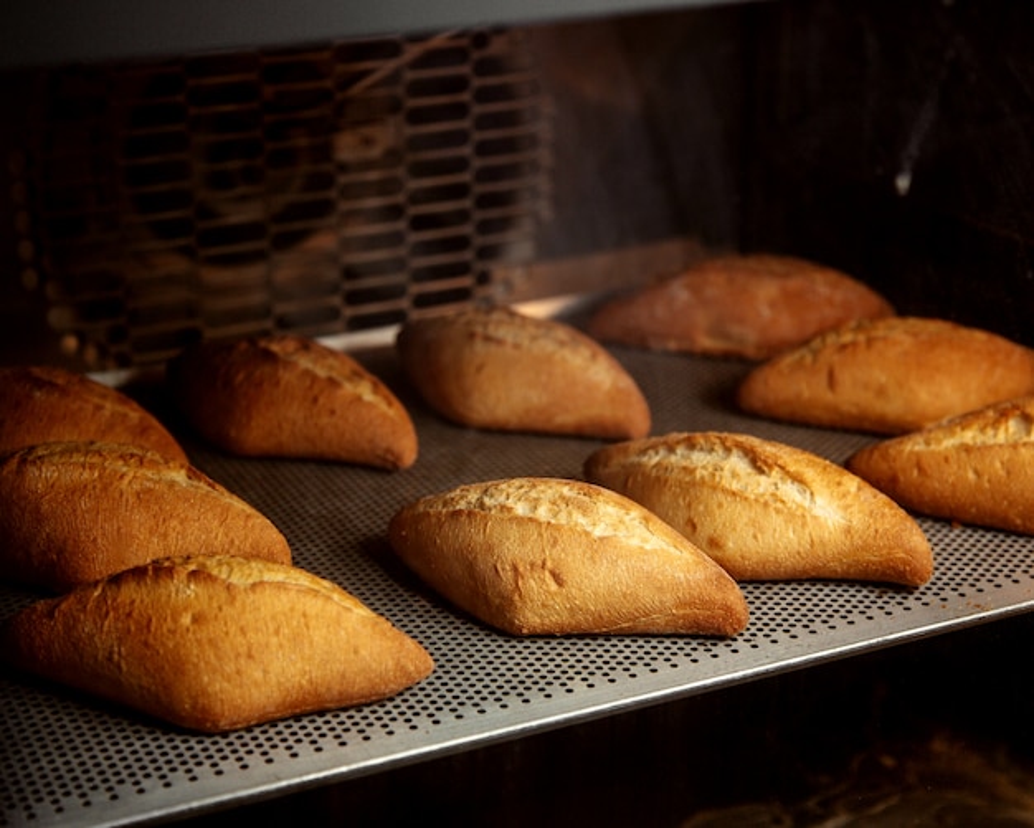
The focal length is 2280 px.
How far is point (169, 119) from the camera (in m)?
1.141
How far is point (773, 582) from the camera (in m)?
0.997
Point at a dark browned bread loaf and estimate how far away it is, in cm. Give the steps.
Pixel: (737, 306)
Endpoints: (588, 326), (886, 299)
Size in the image = sqrt((886 - 588)**2 + (326 - 299)**2) = 299 px
Real size ~ 15.8 cm
Depth = focal length * real size / size in the image = 2280 * 15.8 / 299 = 120.5 cm
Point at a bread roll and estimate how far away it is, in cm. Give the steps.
Pixel: (564, 561)
Endpoints: (388, 528), (745, 604)
Size in the image = sqrt((745 - 388)**2 + (604 - 528)**2) = 365 px
Real size ~ 15.3 cm
Depth = focal length * real size / size in the image = 2280 * 15.3 / 365 = 95.6 cm
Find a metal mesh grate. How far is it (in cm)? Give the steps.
Pixel: (279, 189)
Endpoints: (17, 228), (547, 144)
Size in the image = sqrt((547 - 17)**2 + (228 - 144)**2) = 537 px
Real size ~ 27.8 cm
Depth = focal length * real size / size in the image = 2280 * 27.8 / 537 = 118.0 cm
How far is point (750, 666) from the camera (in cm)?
93.5
